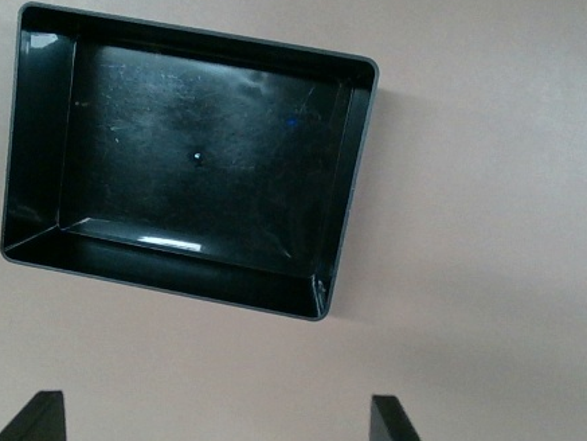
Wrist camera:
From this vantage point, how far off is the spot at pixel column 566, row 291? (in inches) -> 23.1
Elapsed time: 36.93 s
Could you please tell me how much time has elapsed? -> The elapsed time is 36.93 seconds.
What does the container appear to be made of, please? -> It seems to be made of shiny plastic.
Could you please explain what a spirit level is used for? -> A spirit level is used to check whether a surface is perfectly horizontal or vertical.
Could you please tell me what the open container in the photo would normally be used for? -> Holding or storing small items
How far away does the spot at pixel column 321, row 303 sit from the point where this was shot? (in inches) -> 20.0
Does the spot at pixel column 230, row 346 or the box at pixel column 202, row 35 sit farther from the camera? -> spot at pixel column 230, row 346
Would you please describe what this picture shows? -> An empty black rectangular tray sits on a plain, pale surface, with the dark tips of a gripper visible at the bottom edge.
